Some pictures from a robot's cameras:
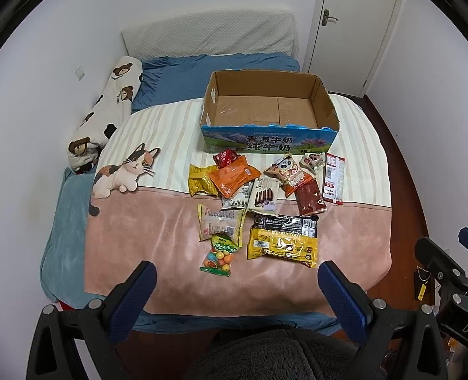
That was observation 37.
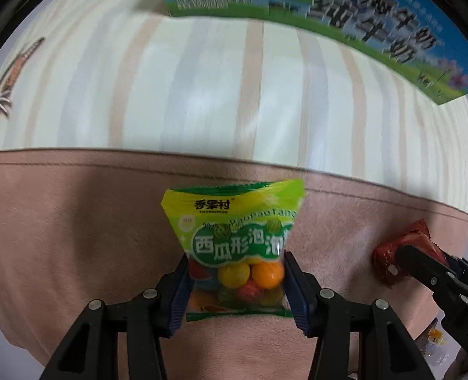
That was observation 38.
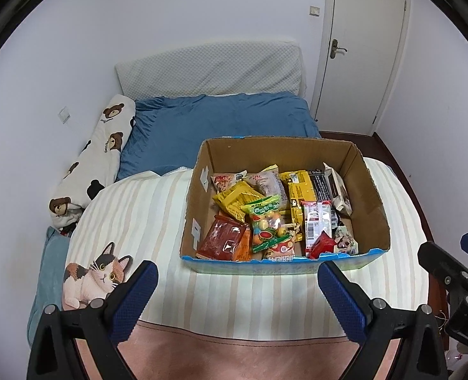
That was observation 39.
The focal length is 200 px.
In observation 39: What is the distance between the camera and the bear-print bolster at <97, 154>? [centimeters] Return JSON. {"value_cm": 96.0}
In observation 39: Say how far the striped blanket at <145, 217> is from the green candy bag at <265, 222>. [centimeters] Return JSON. {"value_cm": 26.4}
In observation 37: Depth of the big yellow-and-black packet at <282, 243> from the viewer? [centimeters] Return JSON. {"value_cm": 40.2}
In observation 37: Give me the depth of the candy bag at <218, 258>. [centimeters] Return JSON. {"value_cm": 41.5}
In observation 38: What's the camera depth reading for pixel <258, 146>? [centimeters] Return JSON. {"value_cm": 12.1}
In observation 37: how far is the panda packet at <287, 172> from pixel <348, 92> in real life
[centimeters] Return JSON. {"value_cm": 223.0}
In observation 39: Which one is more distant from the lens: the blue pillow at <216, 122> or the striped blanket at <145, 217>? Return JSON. {"value": "blue pillow"}
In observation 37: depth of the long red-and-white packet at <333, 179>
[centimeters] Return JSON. {"value_cm": 44.8}
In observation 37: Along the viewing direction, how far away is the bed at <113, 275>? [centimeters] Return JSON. {"value_cm": 39.8}
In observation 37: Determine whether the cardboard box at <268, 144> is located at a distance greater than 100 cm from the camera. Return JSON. {"value": false}
